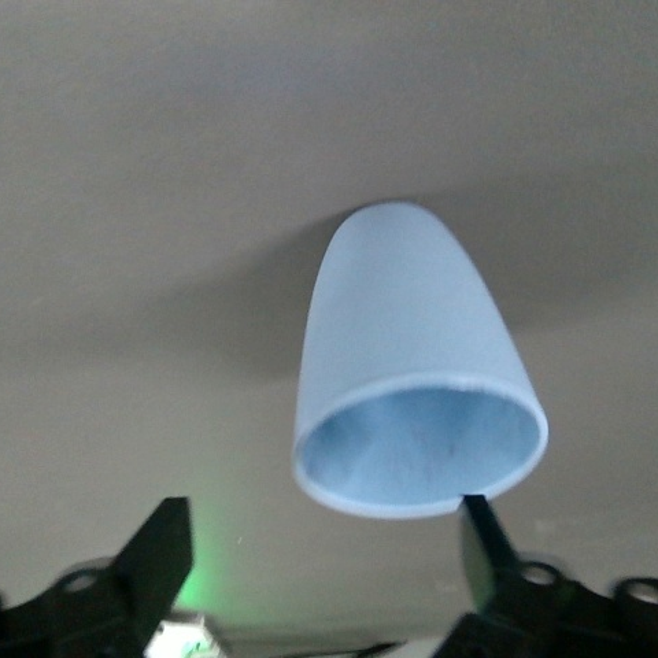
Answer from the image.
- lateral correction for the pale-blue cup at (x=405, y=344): right
